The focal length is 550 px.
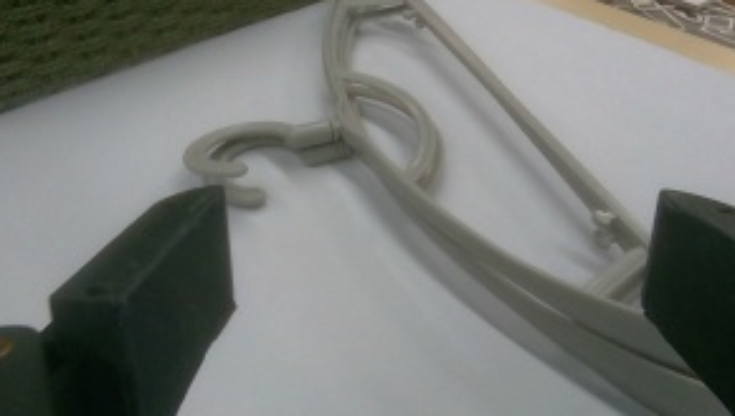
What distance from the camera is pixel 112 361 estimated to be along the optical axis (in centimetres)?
6.8

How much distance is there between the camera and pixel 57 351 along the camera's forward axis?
0.068 meters

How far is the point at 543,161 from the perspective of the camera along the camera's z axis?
0.321 meters

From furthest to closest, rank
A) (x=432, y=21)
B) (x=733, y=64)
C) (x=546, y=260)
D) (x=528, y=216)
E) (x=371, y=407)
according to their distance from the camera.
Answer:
(x=733, y=64) > (x=432, y=21) > (x=528, y=216) > (x=546, y=260) > (x=371, y=407)

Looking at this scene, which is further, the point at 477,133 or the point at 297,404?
the point at 477,133

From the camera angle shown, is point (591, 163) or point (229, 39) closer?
point (591, 163)

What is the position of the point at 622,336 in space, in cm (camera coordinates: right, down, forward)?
(9.4, 4.7, 20.2)

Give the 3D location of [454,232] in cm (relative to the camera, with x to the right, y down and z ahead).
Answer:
(3.9, 1.0, 24.3)

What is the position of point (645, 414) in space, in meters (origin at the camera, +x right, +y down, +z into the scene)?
(0.106, 0.078, 0.210)

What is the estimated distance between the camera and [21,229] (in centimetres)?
27.9

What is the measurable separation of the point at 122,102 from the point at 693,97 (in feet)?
1.275

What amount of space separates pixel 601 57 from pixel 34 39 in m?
0.396

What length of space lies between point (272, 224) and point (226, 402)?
0.308 feet

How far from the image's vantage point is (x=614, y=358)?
0.206m

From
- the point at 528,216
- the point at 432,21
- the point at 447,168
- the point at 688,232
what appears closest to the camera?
the point at 688,232

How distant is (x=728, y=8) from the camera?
204.8 cm

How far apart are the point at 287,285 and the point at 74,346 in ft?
0.617

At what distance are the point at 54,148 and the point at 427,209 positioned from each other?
22.5cm

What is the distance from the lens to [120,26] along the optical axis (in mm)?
373

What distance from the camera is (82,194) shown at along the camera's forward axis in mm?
298

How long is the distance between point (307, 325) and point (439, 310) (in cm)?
5.7

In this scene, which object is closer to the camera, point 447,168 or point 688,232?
point 688,232

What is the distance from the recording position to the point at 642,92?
0.379 metres
